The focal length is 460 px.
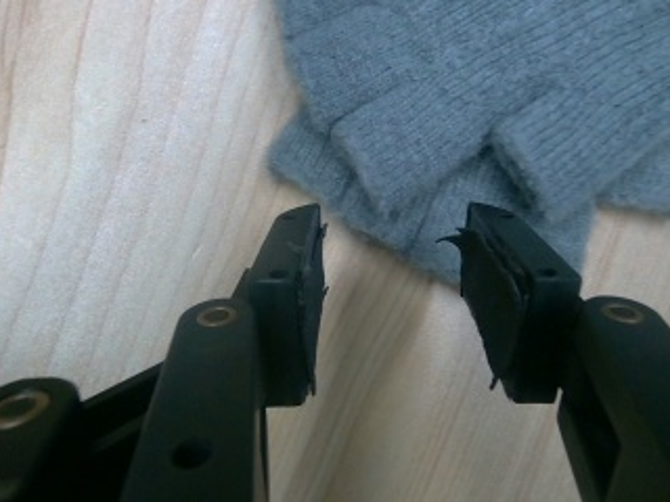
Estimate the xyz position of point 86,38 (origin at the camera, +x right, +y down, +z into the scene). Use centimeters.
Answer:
(-6.8, -5.8, 12.8)

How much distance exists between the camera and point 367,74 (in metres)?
0.119

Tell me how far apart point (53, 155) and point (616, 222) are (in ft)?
0.522

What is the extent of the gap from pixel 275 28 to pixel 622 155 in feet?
0.331

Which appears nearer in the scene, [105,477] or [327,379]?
[105,477]

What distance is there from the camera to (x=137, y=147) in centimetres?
12.6

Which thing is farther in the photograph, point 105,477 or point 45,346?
point 45,346

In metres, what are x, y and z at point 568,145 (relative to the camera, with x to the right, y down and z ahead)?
(0.059, -0.027, 0.111)

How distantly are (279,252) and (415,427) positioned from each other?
0.226ft

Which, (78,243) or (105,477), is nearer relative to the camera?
(105,477)

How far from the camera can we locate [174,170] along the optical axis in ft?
0.414

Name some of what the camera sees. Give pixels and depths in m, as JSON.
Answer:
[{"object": "gloves", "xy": [505, 95], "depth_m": 0.114}]

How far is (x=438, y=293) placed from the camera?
0.413 feet

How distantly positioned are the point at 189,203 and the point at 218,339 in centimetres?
6.6

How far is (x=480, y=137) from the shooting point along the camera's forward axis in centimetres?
11.5

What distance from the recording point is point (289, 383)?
8.2 centimetres

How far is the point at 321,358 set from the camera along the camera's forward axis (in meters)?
0.124

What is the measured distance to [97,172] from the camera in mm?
126
